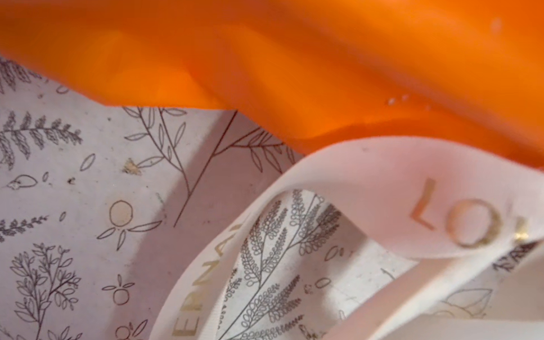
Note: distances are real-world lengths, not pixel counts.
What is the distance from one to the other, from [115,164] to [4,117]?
0.04m

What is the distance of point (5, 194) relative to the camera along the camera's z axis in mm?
119

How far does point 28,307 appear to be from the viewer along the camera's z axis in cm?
12.1

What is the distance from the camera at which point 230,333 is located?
128 millimetres

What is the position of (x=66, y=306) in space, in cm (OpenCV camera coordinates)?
(-7.3, 4.5, 12.2)

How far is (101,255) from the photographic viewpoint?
123 millimetres

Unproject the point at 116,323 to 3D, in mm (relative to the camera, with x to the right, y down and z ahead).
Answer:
(-56, 51, 124)

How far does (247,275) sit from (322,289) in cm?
2.7

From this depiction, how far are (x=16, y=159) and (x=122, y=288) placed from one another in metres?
0.05

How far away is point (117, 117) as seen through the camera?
12.3cm

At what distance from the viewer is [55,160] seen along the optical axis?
0.397 ft

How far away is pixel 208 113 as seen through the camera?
0.412 ft

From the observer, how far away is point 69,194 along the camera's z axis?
12.2 centimetres

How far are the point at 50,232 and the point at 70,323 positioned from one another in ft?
0.10

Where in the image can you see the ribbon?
(468, 201)
